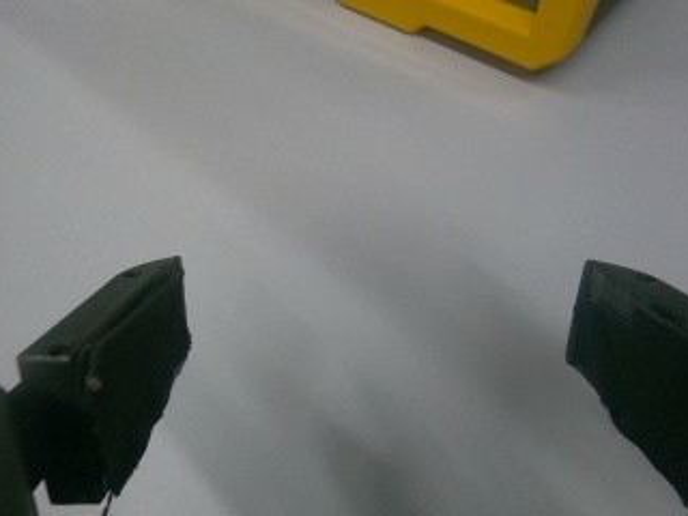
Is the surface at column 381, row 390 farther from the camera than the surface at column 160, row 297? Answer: Yes
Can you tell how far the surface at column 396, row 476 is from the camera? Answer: 13.4 cm
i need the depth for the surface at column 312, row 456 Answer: 13.8 cm
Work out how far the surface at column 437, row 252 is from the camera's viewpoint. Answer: 17.3 cm
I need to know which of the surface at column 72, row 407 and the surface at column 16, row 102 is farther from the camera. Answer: The surface at column 16, row 102
